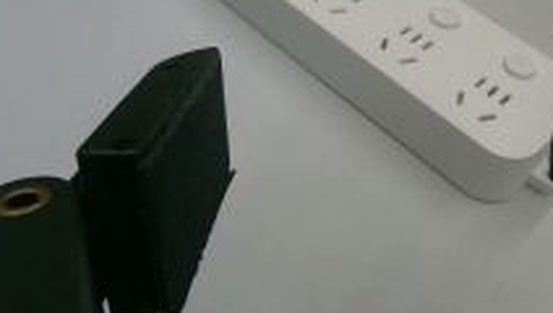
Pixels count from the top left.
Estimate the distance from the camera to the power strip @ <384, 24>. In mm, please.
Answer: 252mm
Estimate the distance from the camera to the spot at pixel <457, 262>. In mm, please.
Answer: 216mm
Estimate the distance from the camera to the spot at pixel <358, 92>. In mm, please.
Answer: 253mm
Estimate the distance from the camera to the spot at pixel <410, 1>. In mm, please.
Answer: 263mm
